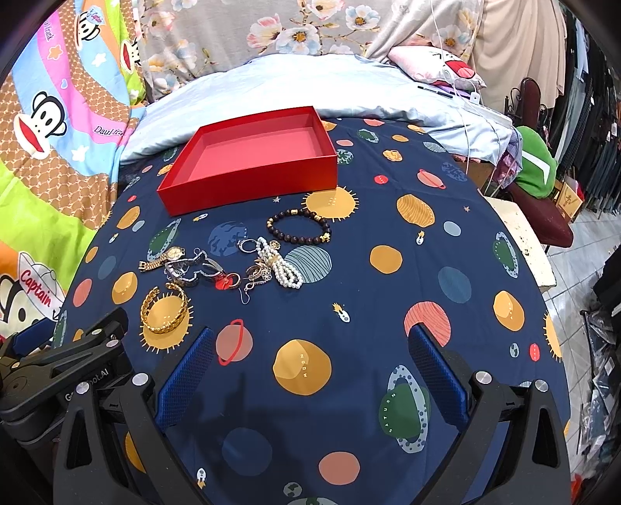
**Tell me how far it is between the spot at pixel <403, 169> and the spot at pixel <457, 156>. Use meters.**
approx 0.300 meters

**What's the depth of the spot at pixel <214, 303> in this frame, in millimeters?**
Estimated at 219 millimeters.

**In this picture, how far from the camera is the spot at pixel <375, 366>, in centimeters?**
I'd estimate 17.6 centimeters.

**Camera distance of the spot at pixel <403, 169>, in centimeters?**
I'd say 33.7 centimeters.

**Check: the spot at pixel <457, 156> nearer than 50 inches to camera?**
yes

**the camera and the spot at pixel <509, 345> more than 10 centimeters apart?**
yes

